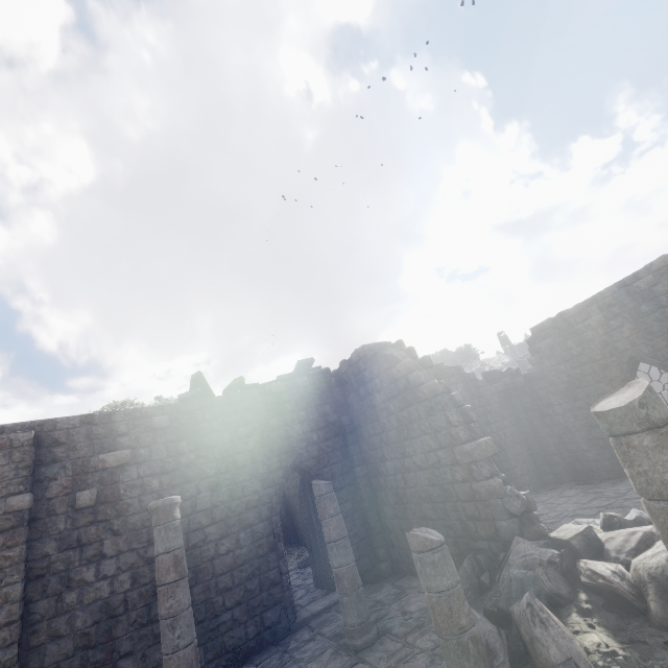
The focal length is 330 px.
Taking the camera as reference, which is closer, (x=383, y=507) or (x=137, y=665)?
(x=137, y=665)

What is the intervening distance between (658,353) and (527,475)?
7149mm

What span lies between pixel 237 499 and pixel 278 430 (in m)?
2.39

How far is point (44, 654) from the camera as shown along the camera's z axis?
7.14m

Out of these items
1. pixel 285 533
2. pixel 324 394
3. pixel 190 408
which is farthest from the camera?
pixel 285 533

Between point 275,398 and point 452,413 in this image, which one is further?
point 275,398

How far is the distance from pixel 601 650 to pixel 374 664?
3951 mm

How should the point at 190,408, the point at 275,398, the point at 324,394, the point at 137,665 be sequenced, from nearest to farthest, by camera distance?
1. the point at 137,665
2. the point at 190,408
3. the point at 275,398
4. the point at 324,394

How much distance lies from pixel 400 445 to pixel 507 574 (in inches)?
156

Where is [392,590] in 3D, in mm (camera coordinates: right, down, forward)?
(1653, 7180, 9359)

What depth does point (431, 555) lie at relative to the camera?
16.3 ft

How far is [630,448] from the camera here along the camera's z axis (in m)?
2.81

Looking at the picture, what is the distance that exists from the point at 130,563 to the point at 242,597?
3.01m

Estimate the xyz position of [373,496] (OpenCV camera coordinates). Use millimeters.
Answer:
(1327, 5501, 11320)

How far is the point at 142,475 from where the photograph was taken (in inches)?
364

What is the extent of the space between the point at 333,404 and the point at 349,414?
731 mm

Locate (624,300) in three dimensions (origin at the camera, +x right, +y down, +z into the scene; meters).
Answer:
(11.04, -1.29, 12.69)

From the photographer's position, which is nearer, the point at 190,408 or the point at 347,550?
the point at 347,550

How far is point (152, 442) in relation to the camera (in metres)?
9.73

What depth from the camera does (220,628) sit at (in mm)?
8484

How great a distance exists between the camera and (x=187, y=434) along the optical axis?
10.2 metres

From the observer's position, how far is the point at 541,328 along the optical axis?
607 inches

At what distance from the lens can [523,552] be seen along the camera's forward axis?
6281 millimetres
